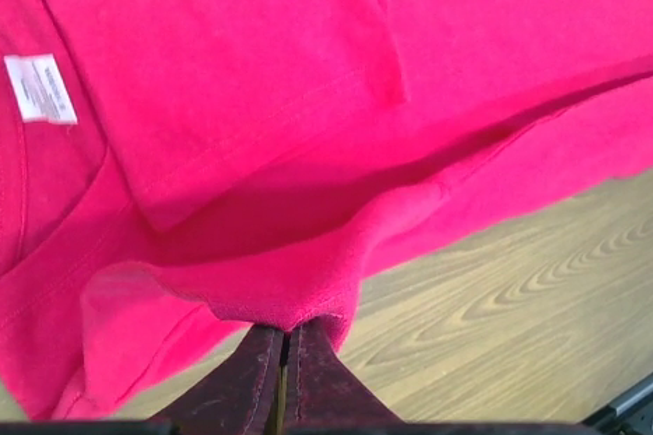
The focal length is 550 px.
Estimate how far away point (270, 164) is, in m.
0.29
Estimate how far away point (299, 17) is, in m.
0.27
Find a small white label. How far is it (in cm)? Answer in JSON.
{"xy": [44, 98], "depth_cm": 21.9}
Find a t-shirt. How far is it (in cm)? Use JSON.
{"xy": [214, 119], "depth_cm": 26.5}
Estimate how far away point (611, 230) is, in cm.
49.4
